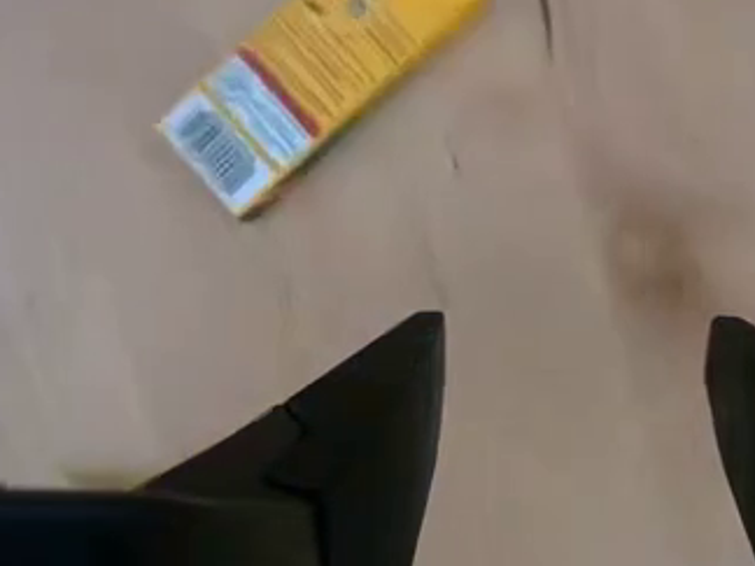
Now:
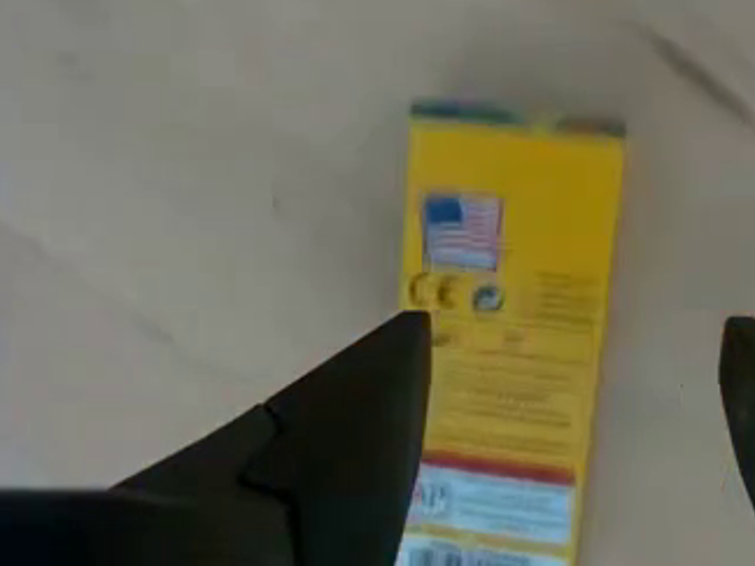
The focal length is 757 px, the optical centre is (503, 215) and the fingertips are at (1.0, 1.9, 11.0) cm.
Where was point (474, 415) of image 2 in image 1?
[297, 58]
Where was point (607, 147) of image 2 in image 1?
out of view
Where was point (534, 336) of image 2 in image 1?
[361, 44]
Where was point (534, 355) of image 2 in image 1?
[353, 53]
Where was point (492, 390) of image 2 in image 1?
[317, 54]
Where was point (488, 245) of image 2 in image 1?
out of view
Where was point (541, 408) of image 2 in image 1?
[333, 84]
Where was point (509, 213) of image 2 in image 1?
out of view
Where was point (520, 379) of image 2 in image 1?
[334, 60]
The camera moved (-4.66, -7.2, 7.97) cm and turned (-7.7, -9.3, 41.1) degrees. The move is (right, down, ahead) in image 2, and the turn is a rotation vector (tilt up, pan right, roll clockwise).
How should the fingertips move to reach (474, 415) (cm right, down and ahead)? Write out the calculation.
Match in image 1: (297, 58)
Lens distortion: small
With the camera's turn undone = (297, 58) rotated by (7.7, 9.3, -41.1) degrees = (326, 98)
Shift in y = 98 - 415 = -317 px
Pixels from centre = 98 - 215 = -117 px
Depth = (focal length * move down - pixels from centre * move ahead) / shift = (757 * (-7.2) - (-117) * 7.97) / (-317) = (-5450.4 - (-932.49)) / (-317) = -4517.91 / (-317) = 14.3 cm
Right of the camera = (x - centre x) * depth / focal length = (474 - 503) * 14.3 / 757 = -0.5 cm
Down from the camera = (y - centre y) * depth / focal length = (415 - 215) * 14.3 / 757 = 3.8 cm
Offset = (right, down, depth) - fingertips = (-0.5, 3.8, 14.3) - (1.0, 1.9, 11.0) = (-1.5, 1.9, 3.3) cm
Between the fingers? no
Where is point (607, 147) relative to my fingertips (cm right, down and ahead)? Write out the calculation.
Match in image 1: out of view, so can't triangulate
Depth by eye: about 13.1 cm
Right of the camera = (x - centre x) * depth / focal length = (607 - 503) * 13.1 / 757 = 1.8 cm
Down from the camera = (y - centre y) * depth / focal length = (147 - 215) * 13.1 / 757 = -1.2 cm
Offset = (right, down, depth) - fingertips = (1.8, -1.2, 13.1) - (1.0, 1.9, 11.0) = (0.8, -3.1, 2.1) cm
Between the fingers? no
